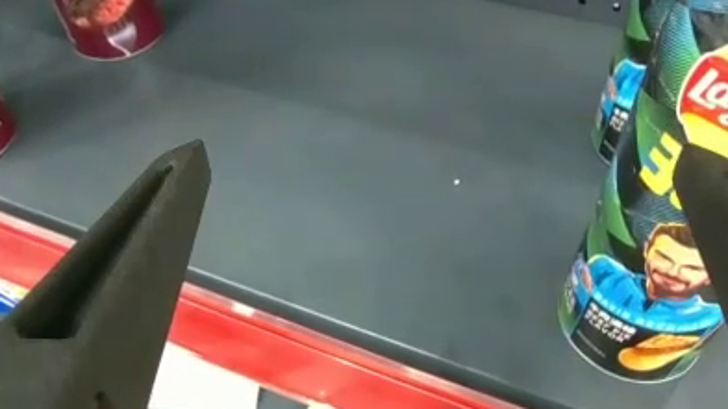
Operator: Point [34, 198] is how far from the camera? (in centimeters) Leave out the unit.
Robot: 35.0
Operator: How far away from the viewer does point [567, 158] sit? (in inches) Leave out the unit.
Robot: 13.8
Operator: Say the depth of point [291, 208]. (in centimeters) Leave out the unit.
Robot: 33.6
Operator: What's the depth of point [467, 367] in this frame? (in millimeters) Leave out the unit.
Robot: 274
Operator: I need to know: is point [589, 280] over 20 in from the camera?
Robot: No.
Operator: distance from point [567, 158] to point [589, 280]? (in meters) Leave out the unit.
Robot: 0.125
